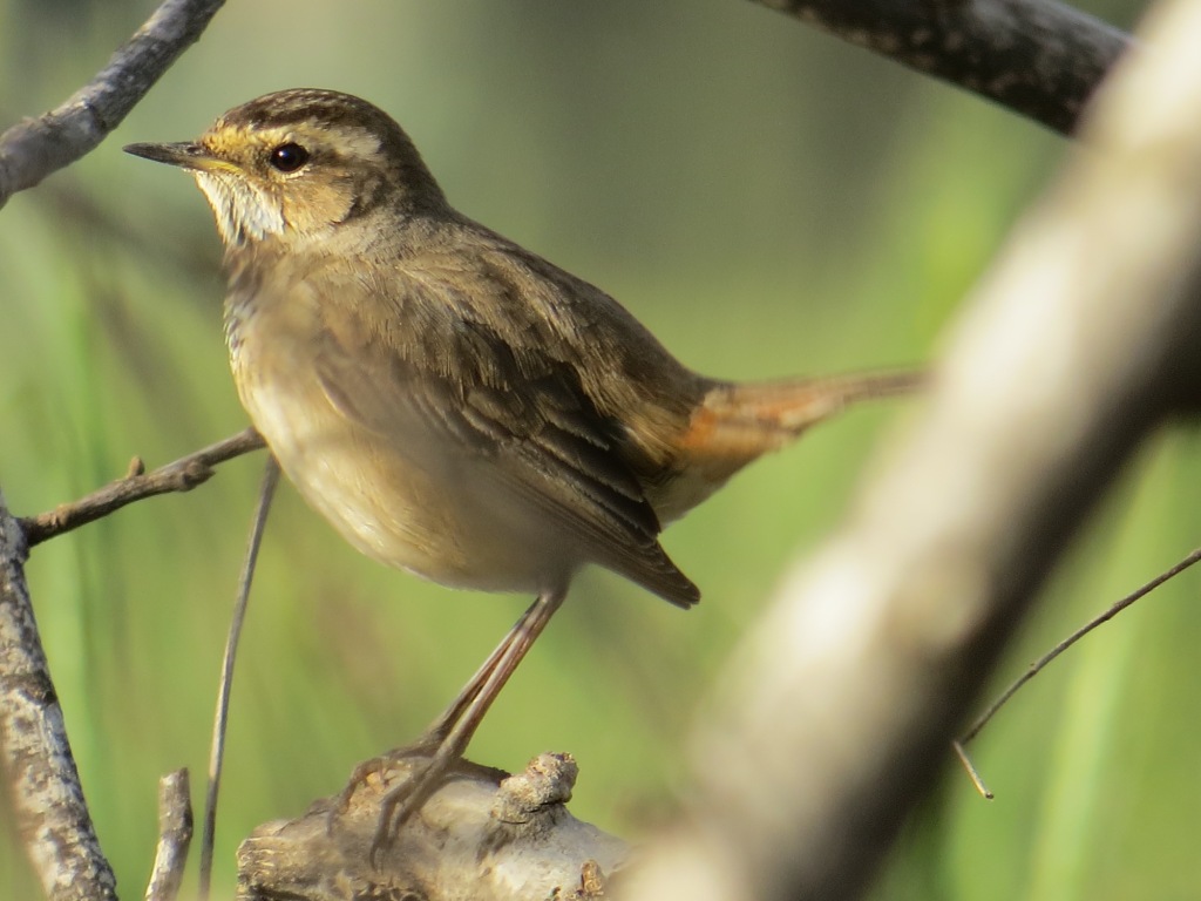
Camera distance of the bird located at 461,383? I'd estimate 8.1in.
